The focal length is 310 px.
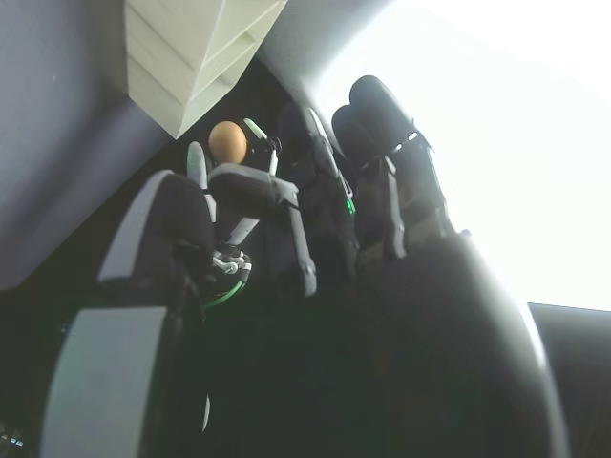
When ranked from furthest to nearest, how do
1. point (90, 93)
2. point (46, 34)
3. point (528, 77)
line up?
point (528, 77)
point (90, 93)
point (46, 34)

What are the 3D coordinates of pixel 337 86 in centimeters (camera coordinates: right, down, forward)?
(1.9, -28.3, 56.4)

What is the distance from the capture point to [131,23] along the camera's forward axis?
244 mm

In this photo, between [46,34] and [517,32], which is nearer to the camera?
[46,34]

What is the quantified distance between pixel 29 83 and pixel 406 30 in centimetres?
44.5

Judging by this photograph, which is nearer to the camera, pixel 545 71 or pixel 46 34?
pixel 46 34

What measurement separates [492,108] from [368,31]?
218 mm

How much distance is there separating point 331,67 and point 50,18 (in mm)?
433

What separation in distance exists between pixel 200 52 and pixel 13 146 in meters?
0.183

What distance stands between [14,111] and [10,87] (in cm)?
3.0

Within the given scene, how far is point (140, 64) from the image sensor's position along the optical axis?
28.9cm

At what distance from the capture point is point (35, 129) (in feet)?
0.870

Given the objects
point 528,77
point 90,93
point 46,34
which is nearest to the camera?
point 46,34

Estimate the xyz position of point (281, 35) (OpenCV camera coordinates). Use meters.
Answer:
(-0.079, -0.362, 0.544)

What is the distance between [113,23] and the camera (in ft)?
0.775

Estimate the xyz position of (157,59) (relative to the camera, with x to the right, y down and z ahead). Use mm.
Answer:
(-145, -157, 266)

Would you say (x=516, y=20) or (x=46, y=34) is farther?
(x=516, y=20)

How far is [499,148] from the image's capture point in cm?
50.3

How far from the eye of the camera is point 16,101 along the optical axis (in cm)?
21.7

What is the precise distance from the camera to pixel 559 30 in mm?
365

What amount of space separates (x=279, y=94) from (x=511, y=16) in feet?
1.478

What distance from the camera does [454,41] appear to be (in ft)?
1.420

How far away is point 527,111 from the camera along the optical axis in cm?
44.5
